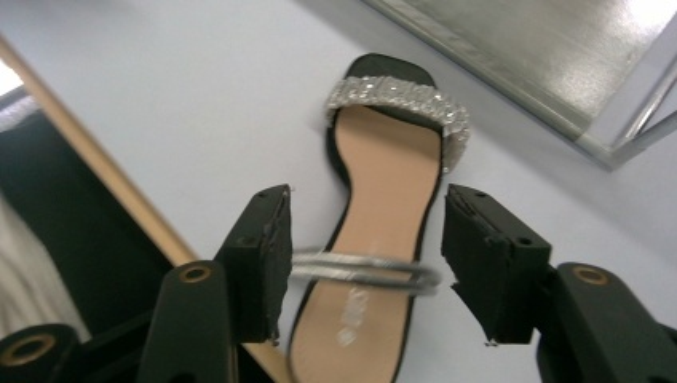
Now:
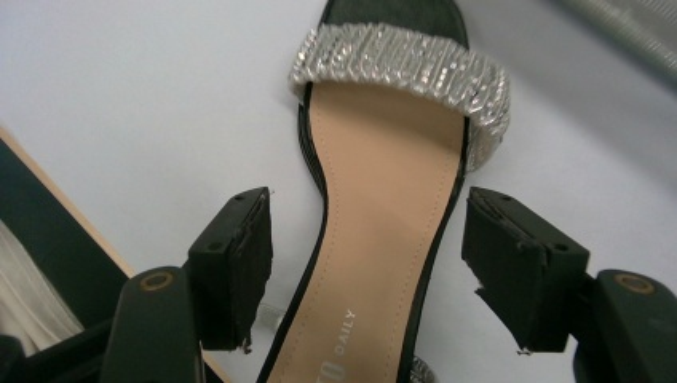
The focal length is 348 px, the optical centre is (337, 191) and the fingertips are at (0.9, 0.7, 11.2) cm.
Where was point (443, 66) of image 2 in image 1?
[429, 97]
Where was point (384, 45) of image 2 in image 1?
[393, 85]
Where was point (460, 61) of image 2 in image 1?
[438, 96]
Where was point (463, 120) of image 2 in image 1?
[439, 137]
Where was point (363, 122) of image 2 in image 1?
[372, 138]
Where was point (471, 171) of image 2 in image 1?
[446, 173]
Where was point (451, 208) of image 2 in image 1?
[431, 204]
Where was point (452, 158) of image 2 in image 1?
[433, 164]
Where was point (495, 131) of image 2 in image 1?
[461, 138]
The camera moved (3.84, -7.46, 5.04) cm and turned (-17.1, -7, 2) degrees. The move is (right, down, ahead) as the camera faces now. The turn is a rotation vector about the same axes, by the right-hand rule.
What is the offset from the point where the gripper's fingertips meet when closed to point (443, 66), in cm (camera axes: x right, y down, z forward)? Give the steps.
In image 1: (429, 97)
Lens distortion: small
Corrected for the turn = (429, 97) rotated by (17.1, 7, -2) degrees = (488, -41)
Disparity in y = -41 − 66 = -107 px
Pixels from centre = -41 − 191 = -232 px
Depth = (focal length × move down − pixels from centre × move ahead) / disparity = (348 × (-7.46) − (-232) × 5.04) / (-107) = (-2596.08 − (-1169.28)) / (-107) = -1426.8 / (-107) = 13.3 cm
Right of the camera = (x − centre x) × depth / focal length = (443 − 337) × 13.3 / 348 = 4.1 cm
Down from the camera = (y − centre y) × depth / focal length = (66 − 191) × 13.3 / 348 = -4.8 cm
Offset = (right, down, depth) − fingertips = (4.1, -4.8, 13.3) − (0.9, 0.7, 11.2) = (3.2, -5.5, 2.1) cm
Is that point where the fingertips would close? no
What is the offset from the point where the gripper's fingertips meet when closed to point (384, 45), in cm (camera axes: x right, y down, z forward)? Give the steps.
In image 1: (393, 85)
Lens distortion: small
Corrected for the turn = (393, 85) rotated by (17.1, 7, -2) degrees = (444, -53)
Disparity in y = -53 − 45 = -98 px
Pixels from centre = -53 − 191 = -244 px
Depth = (focal length × move down − pixels from centre × move ahead) / disparity = (348 × (-7.46) − (-244) × 5.04) / (-98) = (-2596.08 − (-1229.76)) / (-98) = -1366.32 / (-98) = 13.9 cm
Right of the camera = (x − centre x) × depth / focal length = (384 − 337) × 13.9 / 348 = 1.9 cm
Down from the camera = (y − centre y) × depth / focal length = (45 − 191) × 13.9 / 348 = -5.8 cm
Offset = (right, down, depth) − fingertips = (1.9, -5.8, 13.9) − (0.9, 0.7, 11.2) = (1.0, -6.5, 2.7) cm
Is that point where the fingertips would close? no
